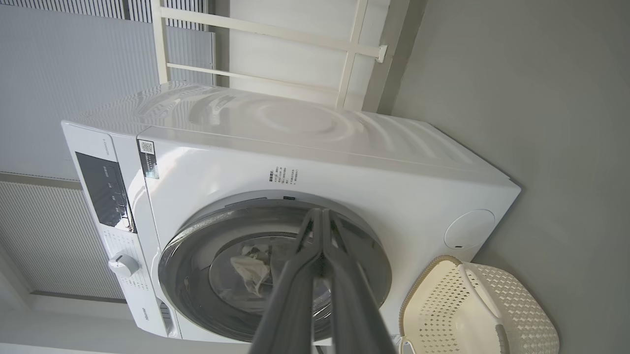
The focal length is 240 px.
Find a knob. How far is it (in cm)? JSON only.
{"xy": [123, 265], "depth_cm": 45.6}
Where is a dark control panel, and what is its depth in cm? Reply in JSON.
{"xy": [106, 191], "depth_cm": 38.3}
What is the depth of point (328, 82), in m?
1.113
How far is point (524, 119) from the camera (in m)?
0.459
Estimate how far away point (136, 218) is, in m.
0.408
